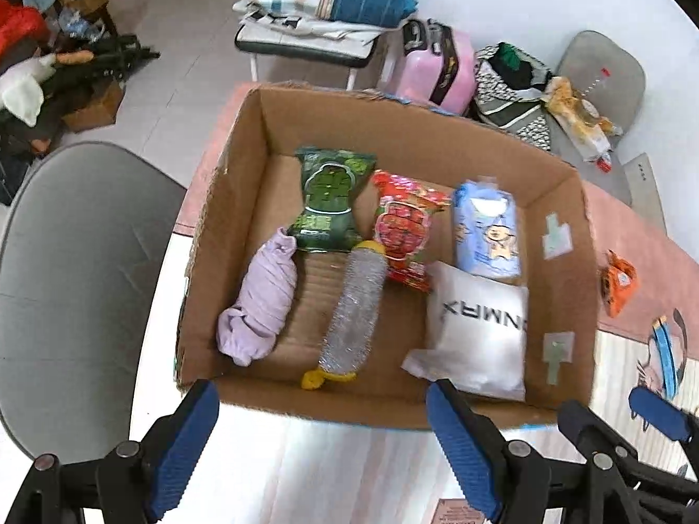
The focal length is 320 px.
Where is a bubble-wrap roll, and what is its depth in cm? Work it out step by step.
Location: (345, 351)
Opposite edges: (330, 379), (381, 244)
Size in pixels = √((381 - 330)² + (379 - 244)²) = 144 px
Real size ≈ 12.2 cm
Depth = focal length × real size / size in pixels = 320 × 12.2 / 144 = 27.1 cm
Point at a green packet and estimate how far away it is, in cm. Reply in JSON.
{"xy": [334, 175], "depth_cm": 28.3}
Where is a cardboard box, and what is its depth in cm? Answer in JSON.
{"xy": [101, 111], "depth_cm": 109.3}
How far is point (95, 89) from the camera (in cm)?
107.2
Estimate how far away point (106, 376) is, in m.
0.299
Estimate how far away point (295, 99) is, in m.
0.249
